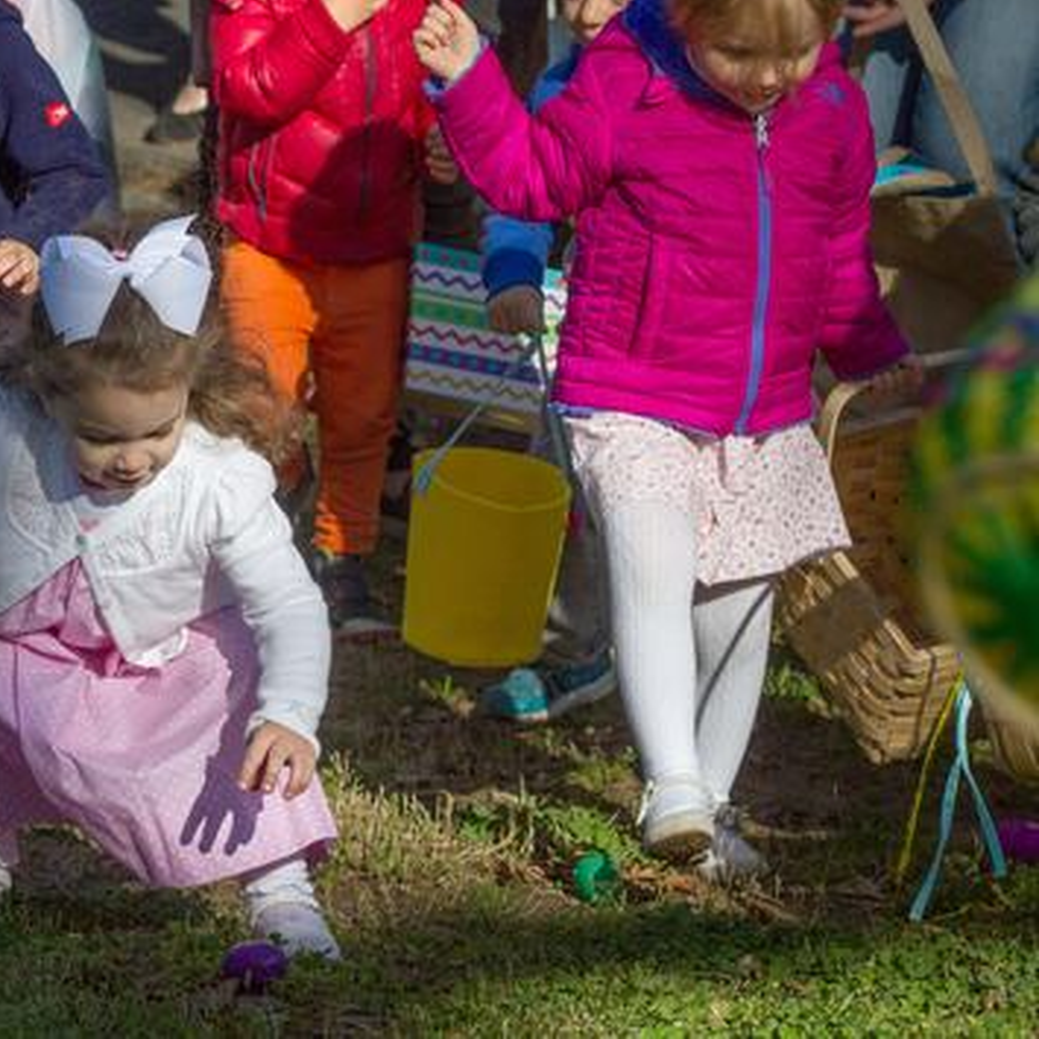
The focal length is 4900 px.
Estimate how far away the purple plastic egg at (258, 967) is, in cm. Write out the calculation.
Endpoints: (220, 967), (289, 967)
True span ≈ 9.6 cm
Span in the image = 289 − 220 = 69 px
Distance from the camera = focal length × true span / span in the image = 4900 × 9.6 / 69 = 681.7 cm
